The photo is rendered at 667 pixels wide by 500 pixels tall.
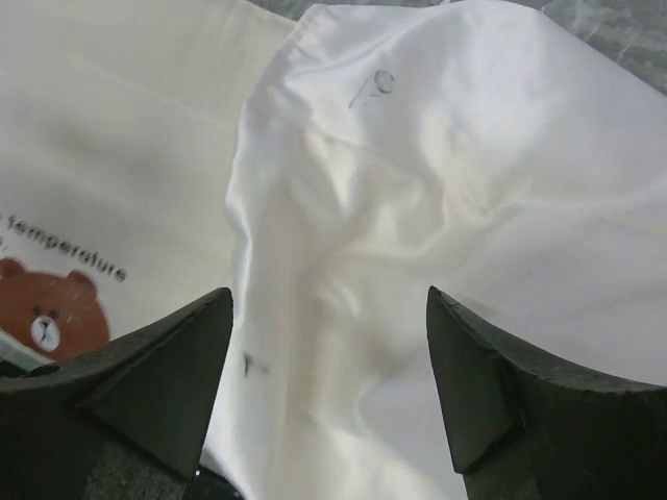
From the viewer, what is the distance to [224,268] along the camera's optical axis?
0.793 feet

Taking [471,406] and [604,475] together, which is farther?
[471,406]

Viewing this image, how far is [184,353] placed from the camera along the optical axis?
105mm

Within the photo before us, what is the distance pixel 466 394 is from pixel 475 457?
14mm

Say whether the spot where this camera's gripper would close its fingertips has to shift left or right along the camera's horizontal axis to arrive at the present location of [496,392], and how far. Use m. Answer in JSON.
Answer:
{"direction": "right", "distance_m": 0.036}

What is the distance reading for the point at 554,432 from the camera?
2.30 inches

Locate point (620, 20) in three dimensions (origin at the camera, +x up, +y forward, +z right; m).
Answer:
(0.147, 0.262, 0.181)

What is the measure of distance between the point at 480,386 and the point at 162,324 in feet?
0.263

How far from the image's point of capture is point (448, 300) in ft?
0.424

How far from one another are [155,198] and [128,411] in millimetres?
191

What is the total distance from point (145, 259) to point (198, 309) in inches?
5.99

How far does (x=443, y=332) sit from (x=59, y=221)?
25.2 cm

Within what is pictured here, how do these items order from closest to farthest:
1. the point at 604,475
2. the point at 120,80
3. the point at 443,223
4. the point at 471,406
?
the point at 604,475, the point at 471,406, the point at 443,223, the point at 120,80

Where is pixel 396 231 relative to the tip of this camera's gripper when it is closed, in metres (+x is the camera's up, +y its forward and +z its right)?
(0.027, 0.067, 0.034)

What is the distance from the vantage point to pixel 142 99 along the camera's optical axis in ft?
0.813

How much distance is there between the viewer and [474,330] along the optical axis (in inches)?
3.98

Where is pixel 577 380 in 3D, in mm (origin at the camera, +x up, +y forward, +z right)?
(-22, 68, 40)

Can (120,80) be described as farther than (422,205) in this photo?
Yes

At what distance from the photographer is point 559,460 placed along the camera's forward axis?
6.1cm

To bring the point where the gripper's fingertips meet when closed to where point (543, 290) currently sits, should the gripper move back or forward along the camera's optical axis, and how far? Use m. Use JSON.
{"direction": "forward", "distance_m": 0.055}

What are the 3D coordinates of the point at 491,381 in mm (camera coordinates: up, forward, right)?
(-27, 82, 30)

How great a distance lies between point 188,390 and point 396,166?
152 mm

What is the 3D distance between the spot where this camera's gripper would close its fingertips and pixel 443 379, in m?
0.050

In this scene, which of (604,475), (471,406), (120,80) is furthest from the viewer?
(120,80)

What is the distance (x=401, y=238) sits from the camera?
21.6 cm

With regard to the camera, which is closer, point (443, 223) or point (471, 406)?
point (471, 406)

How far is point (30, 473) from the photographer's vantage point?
5.8 centimetres
